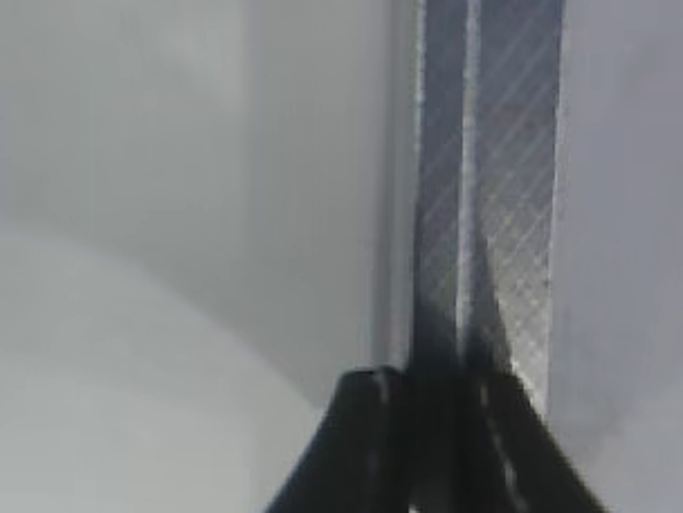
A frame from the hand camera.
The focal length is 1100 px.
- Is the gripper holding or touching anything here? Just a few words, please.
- Can't tell; fingertips overlap a shiny strip
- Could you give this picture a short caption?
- Dark gripper fingers over a shiny grey strip
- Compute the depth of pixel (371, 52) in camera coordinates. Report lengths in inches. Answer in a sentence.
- Relative to the camera, pixel (371, 52) sits at a depth of 4 inches.
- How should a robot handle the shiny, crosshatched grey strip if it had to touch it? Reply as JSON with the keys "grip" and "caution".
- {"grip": "light and steady, along its edges", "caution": "avoid scraping or creasing the shiny surface"}
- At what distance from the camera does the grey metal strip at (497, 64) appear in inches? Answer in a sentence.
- In this image, the depth of the grey metal strip at (497, 64) is roughly 4 inches.
